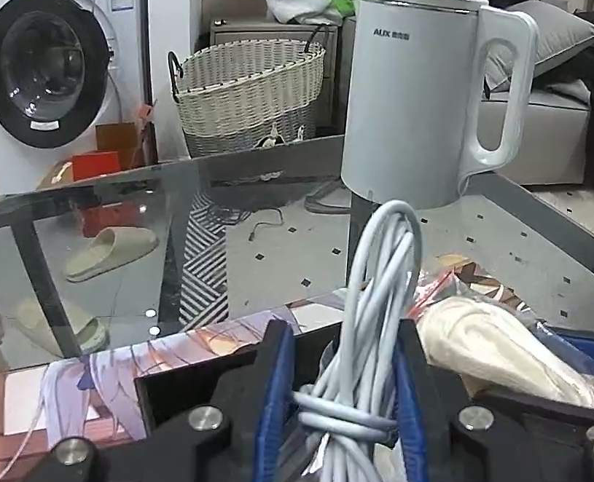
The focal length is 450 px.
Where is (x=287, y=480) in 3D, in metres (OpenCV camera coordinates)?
(-0.004, 0.060, 0.100)

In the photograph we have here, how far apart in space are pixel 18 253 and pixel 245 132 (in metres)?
0.772

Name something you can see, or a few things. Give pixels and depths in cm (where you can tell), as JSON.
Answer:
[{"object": "coiled grey cable", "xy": [346, 433]}, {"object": "black box", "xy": [171, 389], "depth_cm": 18.5}, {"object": "rope bag", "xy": [499, 360]}]

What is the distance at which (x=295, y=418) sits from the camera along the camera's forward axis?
0.104m

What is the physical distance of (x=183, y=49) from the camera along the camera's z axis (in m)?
1.236

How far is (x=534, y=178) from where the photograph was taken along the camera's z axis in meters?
1.390

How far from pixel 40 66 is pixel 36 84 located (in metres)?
0.059

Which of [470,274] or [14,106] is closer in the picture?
[470,274]

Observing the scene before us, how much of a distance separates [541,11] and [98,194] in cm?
151.2

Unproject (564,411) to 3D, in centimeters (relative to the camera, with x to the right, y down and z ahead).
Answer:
(8.4, 5.7, 11.8)

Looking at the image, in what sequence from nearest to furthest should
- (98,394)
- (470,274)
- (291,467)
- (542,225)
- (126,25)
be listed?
(291,467) → (98,394) → (470,274) → (542,225) → (126,25)

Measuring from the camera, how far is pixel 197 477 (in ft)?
0.222

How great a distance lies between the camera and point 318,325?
30.1 cm

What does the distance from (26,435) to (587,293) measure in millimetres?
462

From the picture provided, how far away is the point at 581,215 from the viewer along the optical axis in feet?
4.367

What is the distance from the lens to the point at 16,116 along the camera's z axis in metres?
1.148

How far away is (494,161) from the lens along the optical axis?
0.422 m

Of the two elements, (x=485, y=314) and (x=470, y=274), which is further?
(x=470, y=274)
